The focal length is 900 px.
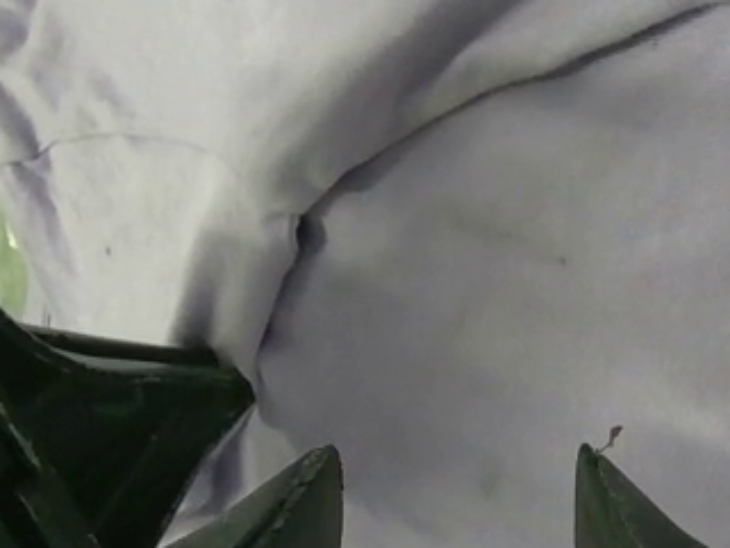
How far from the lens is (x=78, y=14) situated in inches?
14.12

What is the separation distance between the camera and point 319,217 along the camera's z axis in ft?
0.835

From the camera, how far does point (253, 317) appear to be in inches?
11.40

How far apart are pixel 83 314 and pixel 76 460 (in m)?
0.175

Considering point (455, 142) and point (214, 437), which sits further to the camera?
point (214, 437)

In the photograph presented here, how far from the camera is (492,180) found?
0.198 metres

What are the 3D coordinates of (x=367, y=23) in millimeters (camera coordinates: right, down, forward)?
(1, -58, 218)

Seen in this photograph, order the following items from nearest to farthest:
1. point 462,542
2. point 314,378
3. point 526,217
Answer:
point 526,217
point 462,542
point 314,378

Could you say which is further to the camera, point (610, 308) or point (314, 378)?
point (314, 378)

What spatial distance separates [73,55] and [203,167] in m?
0.091

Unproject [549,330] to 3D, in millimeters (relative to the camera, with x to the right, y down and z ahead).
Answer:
(40, 12, 190)

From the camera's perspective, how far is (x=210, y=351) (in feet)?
1.007

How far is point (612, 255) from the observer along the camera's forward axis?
0.174 metres

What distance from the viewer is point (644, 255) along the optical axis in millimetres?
167

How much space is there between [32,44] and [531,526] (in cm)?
27.7

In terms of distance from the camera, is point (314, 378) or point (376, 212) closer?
point (376, 212)

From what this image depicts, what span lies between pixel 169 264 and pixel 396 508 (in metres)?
0.140

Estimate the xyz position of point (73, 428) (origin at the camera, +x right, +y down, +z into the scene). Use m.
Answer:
(-0.074, 0.040, 0.239)

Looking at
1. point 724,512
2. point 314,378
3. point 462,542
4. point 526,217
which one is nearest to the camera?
point 724,512

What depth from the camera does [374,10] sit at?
216 millimetres

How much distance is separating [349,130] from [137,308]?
168mm

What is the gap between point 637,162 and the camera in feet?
0.545

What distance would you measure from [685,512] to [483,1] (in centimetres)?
11.2
